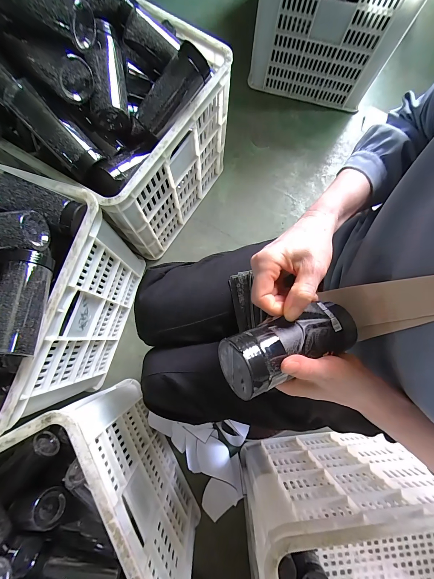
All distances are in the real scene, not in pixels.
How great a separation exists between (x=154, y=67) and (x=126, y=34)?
0.063m

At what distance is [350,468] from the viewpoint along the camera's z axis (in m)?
0.528

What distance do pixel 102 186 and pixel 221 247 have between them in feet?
1.350

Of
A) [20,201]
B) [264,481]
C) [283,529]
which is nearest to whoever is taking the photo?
[283,529]

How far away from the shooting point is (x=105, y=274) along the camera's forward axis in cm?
57.8

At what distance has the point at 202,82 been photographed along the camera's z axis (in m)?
0.475

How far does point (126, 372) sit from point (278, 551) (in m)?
0.532

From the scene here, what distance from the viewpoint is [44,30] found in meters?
0.390

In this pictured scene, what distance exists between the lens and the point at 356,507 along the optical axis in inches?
16.71

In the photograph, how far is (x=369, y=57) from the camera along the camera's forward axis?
74.7 centimetres

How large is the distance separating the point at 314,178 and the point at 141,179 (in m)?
0.625

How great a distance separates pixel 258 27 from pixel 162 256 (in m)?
0.745

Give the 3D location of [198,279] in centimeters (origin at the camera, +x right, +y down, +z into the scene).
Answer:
(-3.0, -1.7, 42.3)

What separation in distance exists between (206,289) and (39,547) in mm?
585

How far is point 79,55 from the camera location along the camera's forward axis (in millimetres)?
401

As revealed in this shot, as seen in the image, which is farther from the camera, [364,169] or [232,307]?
[232,307]

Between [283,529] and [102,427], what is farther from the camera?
[102,427]

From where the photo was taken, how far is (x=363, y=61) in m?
0.762

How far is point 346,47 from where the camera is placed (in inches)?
29.06

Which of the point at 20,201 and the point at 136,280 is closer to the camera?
the point at 20,201

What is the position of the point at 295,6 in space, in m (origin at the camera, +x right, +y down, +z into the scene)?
(0.211, -0.759, 0.690)

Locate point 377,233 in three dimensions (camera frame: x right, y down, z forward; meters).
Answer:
(0.185, -0.064, 0.298)

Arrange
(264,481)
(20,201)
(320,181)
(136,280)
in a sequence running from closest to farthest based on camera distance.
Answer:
1. (20,201)
2. (264,481)
3. (136,280)
4. (320,181)
